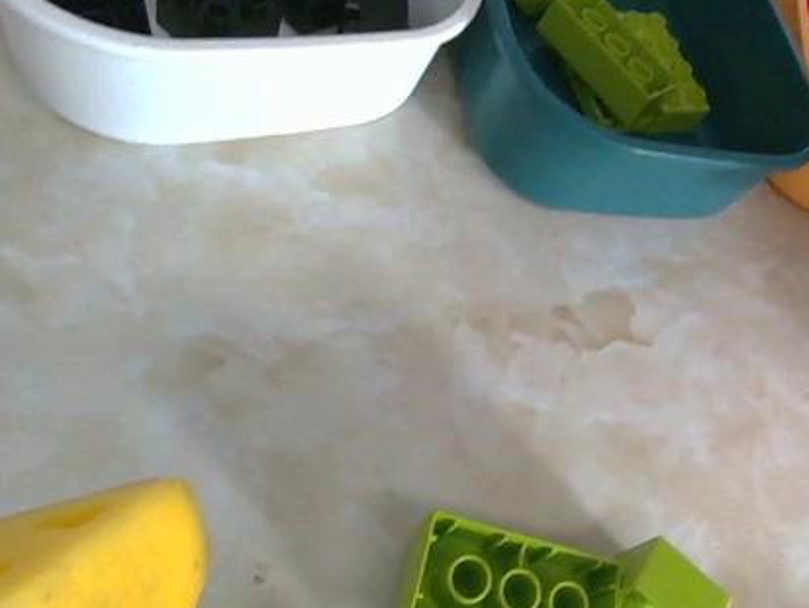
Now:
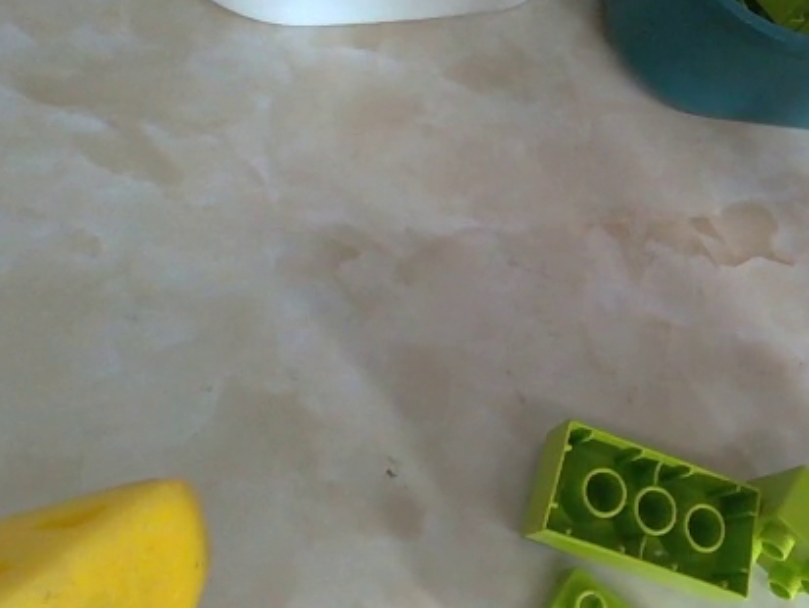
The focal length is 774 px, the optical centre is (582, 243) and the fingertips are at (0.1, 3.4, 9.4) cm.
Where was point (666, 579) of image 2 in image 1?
out of view
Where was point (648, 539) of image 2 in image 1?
out of view
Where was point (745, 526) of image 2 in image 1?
[607, 600]
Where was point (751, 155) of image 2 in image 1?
[609, 245]
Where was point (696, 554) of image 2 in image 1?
out of view
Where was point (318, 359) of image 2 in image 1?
[183, 471]
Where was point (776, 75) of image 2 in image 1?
[625, 172]
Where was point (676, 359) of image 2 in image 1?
[542, 444]
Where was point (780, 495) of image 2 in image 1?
[638, 566]
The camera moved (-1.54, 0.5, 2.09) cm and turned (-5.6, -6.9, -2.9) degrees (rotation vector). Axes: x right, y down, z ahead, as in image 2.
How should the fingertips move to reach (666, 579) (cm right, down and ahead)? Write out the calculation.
In image 1: out of view, so can't triangulate
Estimated depth ≈ 21.2 cm
Right of the camera = (x - centre x) * depth / focal length = (666 - 582) * 21.2 / 774 = 2.3 cm
Down from the camera = (y - centre y) * depth / focal length = (579 - 243) * 21.2 / 774 = 9.2 cm
From the fingertips = (right, down, depth) - fingertips = (2.3, 9.2, 21.2) - (0.1, 3.4, 9.4) = (2.2, 5.8, 11.8) cm
Between the fingers? no
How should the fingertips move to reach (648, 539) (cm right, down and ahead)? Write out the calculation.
In image 1: out of view, so can't triangulate
Estimated depth ≈ 21.7 cm
Right of the camera = (x - centre x) * depth / focal length = (648 - 582) * 21.7 / 774 = 1.9 cm
Down from the camera = (y - centre y) * depth / focal length = (539 - 243) * 21.7 / 774 = 8.3 cm
From the fingertips = (right, down, depth) - fingertips = (1.9, 8.3, 21.7) - (0.1, 3.4, 9.4) = (1.8, 4.9, 12.3) cm
Between the fingers? no
